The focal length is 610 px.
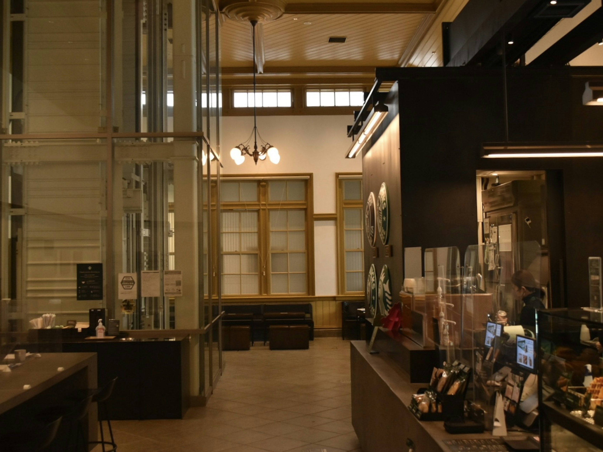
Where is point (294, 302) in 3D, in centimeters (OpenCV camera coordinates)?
(-15, 170, 1342)

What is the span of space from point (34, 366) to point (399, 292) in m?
3.34

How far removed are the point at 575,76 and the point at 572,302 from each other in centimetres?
218

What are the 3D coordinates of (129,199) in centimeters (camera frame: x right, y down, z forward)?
(-207, -31, 726)

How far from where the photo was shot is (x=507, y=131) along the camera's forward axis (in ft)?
18.1

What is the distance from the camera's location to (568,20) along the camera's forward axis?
7798 millimetres

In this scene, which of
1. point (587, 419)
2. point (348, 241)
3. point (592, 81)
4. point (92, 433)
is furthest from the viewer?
point (348, 241)

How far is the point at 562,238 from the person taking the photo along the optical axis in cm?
582

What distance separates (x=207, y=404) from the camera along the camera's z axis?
7.44 metres

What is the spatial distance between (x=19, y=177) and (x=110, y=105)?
1.41 m

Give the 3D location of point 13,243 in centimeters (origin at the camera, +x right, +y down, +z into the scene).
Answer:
(-343, 21, 719)

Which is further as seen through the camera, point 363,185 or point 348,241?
point 348,241

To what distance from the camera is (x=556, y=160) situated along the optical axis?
19.2ft

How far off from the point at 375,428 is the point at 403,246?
190cm

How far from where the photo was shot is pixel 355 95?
1383cm

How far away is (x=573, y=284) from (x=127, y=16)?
5950mm

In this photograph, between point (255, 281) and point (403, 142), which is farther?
point (255, 281)

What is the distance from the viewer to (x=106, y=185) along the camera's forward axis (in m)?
7.22

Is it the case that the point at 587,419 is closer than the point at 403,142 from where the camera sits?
Yes

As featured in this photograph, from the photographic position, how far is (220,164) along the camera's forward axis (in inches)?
368

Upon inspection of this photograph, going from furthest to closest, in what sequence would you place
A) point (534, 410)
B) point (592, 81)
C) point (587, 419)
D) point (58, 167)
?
point (58, 167) > point (592, 81) > point (534, 410) > point (587, 419)

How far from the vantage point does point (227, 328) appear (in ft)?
40.1

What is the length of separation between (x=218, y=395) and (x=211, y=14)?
541cm
